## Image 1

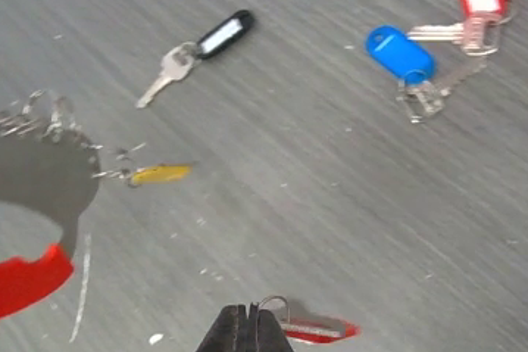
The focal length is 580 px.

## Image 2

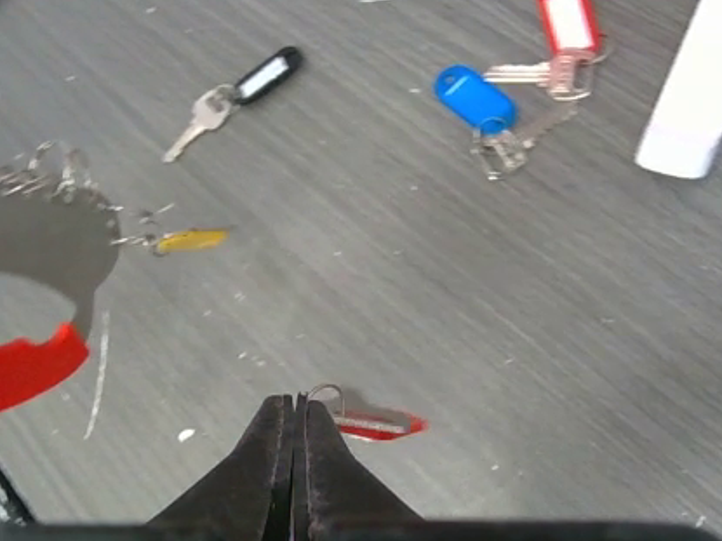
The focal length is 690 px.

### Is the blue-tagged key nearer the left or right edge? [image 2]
right

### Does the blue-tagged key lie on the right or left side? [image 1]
right

